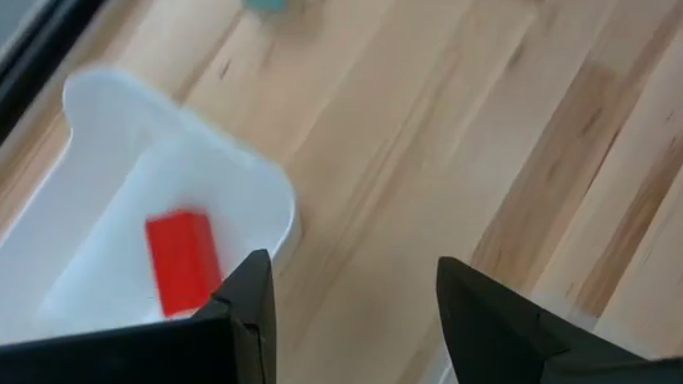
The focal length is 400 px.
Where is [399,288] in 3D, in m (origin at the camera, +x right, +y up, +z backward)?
(0.037, -0.061, -0.252)

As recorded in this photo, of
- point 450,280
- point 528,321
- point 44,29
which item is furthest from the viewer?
point 44,29

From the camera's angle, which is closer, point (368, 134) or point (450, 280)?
point (450, 280)

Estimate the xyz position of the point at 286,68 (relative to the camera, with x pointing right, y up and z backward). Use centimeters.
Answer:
(-3.8, 8.5, -28.2)

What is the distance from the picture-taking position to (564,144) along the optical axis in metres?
0.260

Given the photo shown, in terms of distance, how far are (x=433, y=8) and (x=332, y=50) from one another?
0.251 feet

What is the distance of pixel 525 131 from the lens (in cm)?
26.4

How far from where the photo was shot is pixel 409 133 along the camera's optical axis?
269mm

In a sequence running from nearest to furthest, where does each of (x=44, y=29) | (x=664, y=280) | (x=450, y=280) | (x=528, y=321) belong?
(x=528, y=321) → (x=450, y=280) → (x=664, y=280) → (x=44, y=29)

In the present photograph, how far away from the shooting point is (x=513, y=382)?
6.6cm

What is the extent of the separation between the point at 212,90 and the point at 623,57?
0.281m

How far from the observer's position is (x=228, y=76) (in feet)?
0.932

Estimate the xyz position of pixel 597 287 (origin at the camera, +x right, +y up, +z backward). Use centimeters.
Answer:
(16.1, -6.0, -24.4)

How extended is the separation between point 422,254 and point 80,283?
225 millimetres

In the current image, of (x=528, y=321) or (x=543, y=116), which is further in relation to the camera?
(x=543, y=116)

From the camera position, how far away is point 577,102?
0.264 meters

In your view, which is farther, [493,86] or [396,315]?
[493,86]

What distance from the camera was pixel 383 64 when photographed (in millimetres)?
278

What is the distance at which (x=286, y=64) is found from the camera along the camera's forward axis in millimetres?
283

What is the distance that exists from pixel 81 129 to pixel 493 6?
271mm

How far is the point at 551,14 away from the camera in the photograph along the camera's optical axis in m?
0.276

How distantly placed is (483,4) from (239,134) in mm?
191
